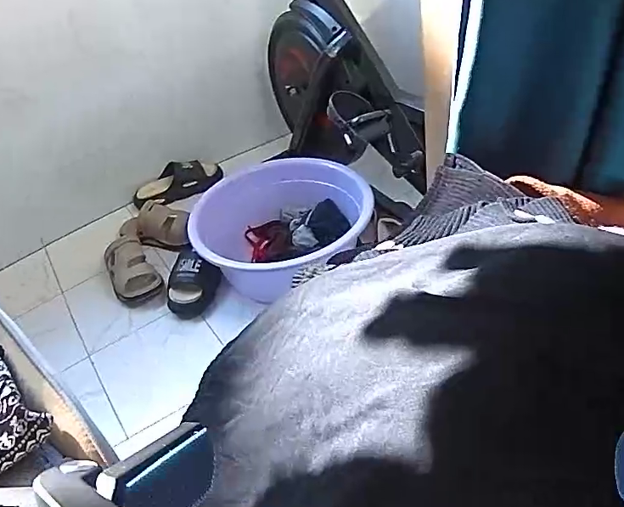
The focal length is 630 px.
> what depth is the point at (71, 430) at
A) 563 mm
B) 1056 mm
A
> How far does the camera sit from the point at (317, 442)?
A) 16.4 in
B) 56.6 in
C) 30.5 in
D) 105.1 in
A
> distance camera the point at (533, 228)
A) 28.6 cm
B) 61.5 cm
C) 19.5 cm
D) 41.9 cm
D
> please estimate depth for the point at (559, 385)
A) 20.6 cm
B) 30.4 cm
B
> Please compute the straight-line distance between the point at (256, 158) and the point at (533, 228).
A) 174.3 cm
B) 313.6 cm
A
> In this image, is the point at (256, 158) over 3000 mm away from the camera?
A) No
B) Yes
A
